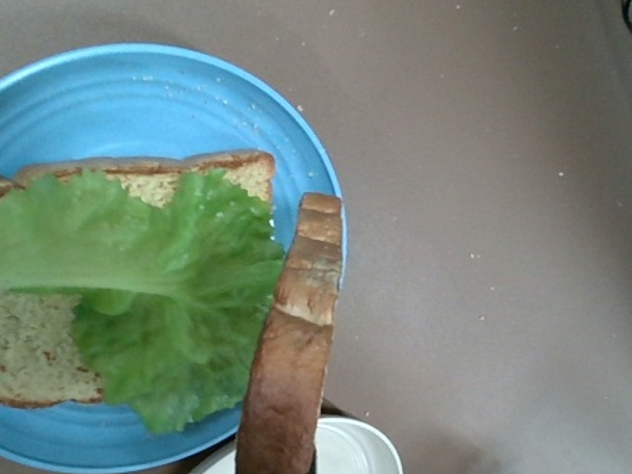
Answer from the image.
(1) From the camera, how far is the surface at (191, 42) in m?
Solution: 0.246
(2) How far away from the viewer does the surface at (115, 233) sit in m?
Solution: 0.206
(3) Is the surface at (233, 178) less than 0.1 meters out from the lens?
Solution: No.
